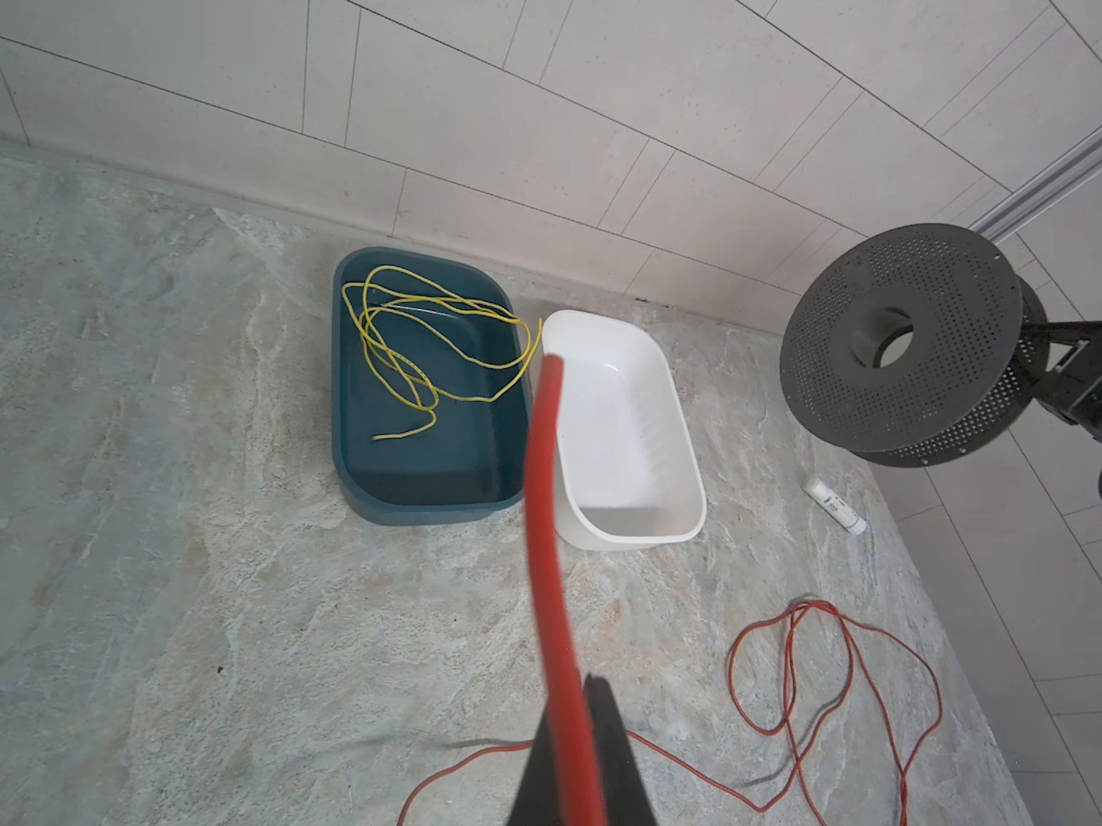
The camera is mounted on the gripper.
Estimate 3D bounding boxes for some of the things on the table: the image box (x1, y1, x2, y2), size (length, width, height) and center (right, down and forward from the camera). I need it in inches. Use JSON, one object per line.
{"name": "white plastic bin", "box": [542, 309, 706, 550], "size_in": [10.0, 6.3, 2.3], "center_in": [2.5, 0.8, 20.8]}

